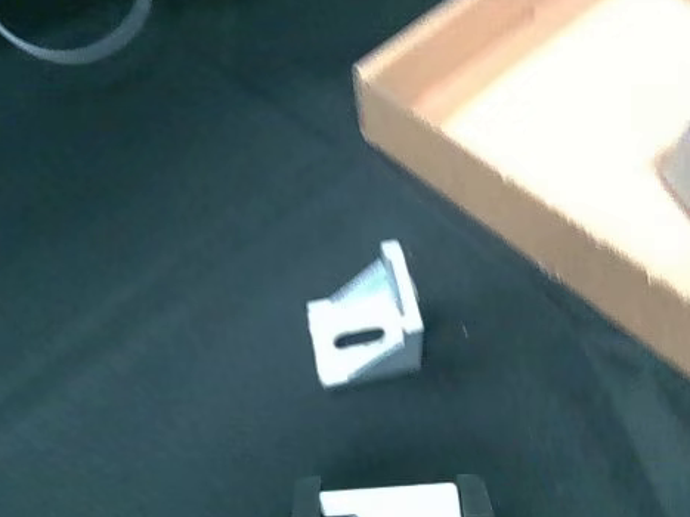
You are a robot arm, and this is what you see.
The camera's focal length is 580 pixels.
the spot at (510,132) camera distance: 294 millimetres.
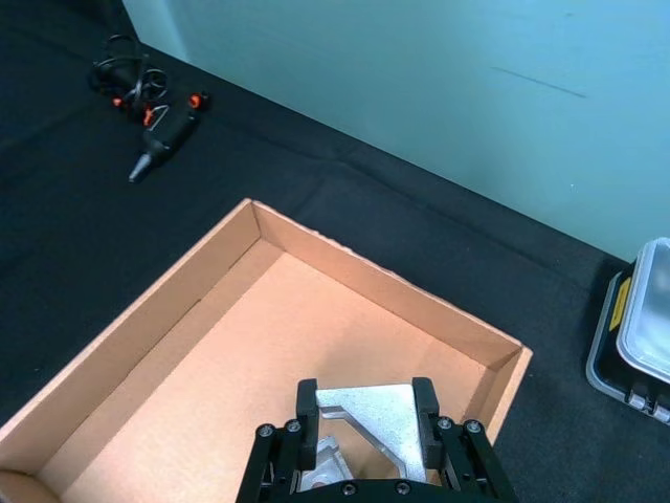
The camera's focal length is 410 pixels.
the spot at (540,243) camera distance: 305 millimetres.
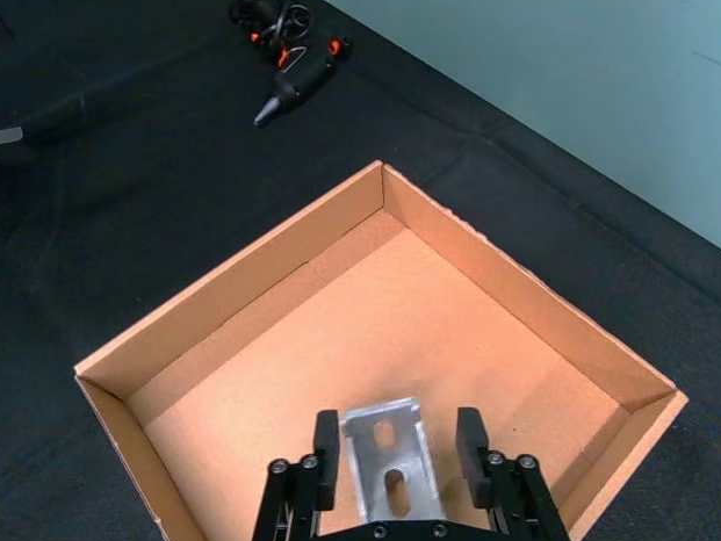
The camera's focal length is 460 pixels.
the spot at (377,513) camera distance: 204 millimetres.
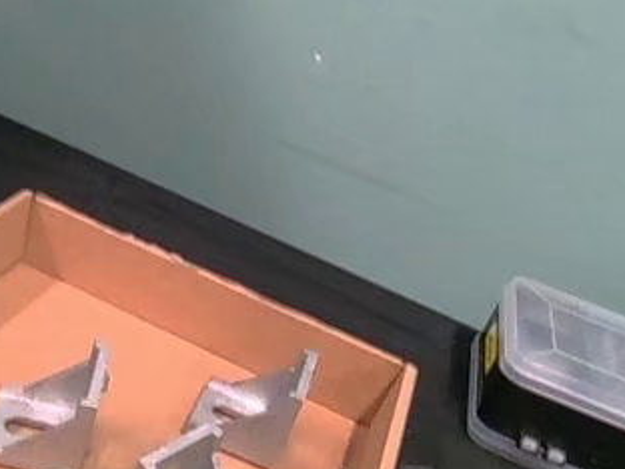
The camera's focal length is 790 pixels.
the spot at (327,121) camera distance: 742 millimetres.
